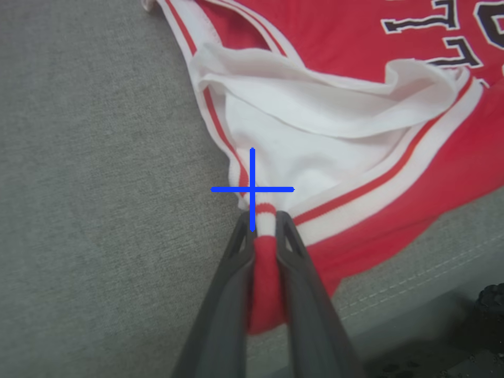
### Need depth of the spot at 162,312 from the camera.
about 120 mm

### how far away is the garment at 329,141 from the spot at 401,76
about 54 mm

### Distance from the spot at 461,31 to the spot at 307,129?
about 142 mm

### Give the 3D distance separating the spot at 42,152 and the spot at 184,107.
about 72 mm

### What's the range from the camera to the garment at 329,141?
about 126 mm

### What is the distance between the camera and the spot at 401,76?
about 131 mm

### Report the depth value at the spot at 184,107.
about 142 mm

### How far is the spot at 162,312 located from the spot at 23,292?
about 62 mm

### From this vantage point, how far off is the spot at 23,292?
about 116 mm

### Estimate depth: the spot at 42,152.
about 131 mm

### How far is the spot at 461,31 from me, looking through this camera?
about 162 mm

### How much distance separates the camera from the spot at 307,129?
about 126 mm

